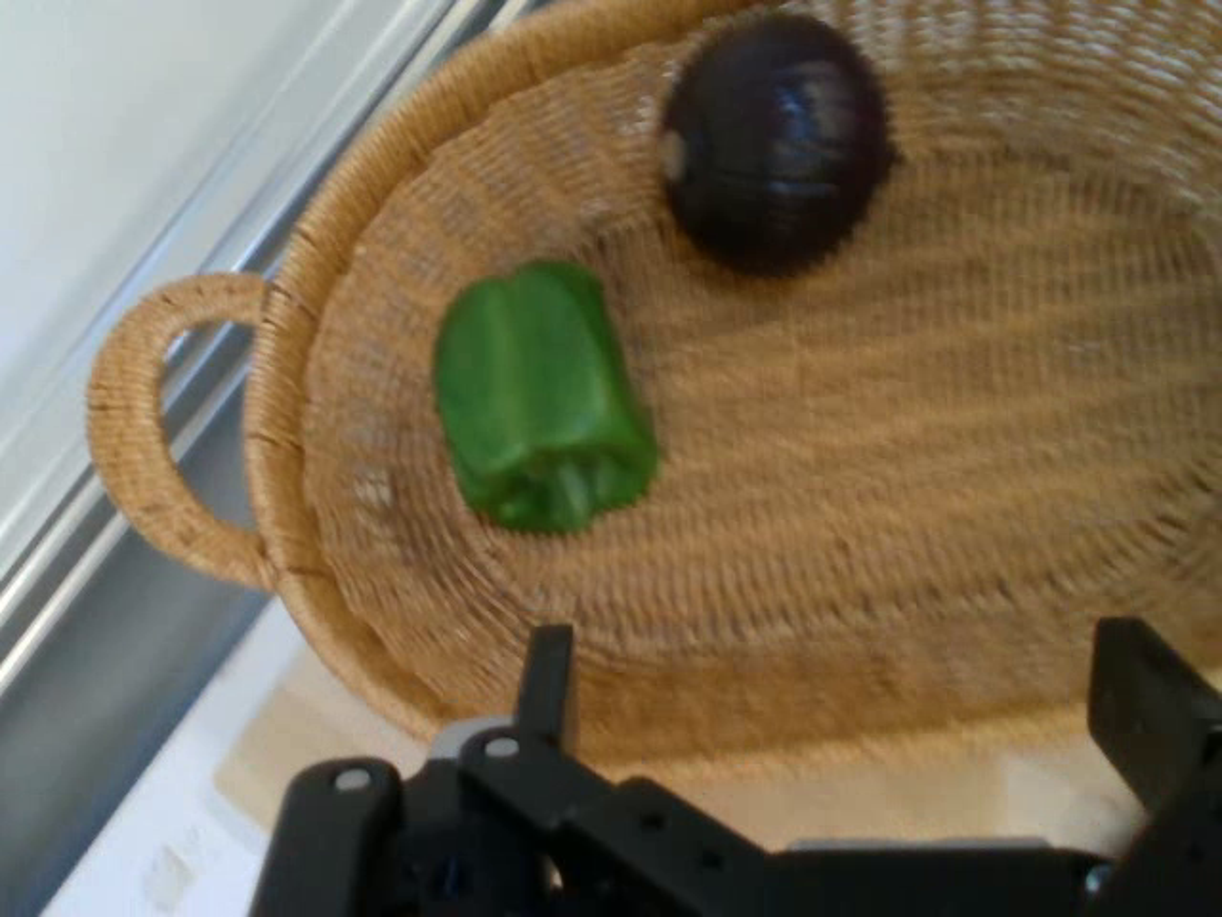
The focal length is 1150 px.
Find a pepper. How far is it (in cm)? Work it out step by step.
Position in the image: (545, 400)
Opposite edges: (491, 277), (581, 528)
Span in the image = √((581 - 491)² + (528 - 277)²) = 267 px
Actual span ≈ 8.9 cm
Distance from the camera = focal length × actual span / span in the image = 1150 × 8.9 / 267 = 38.3 cm
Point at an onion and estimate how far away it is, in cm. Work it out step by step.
Position in the image: (774, 138)
Opposite edges: (701, 245), (843, 37)
Span in the image = √((843 - 701)² + (245 - 37)²) = 252 px
Actual span ≈ 7.6 cm
Distance from the camera = focal length × actual span / span in the image = 1150 × 7.6 / 252 = 34.7 cm
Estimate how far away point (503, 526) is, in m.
0.39
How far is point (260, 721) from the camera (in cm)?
44.6
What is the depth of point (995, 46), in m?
0.39
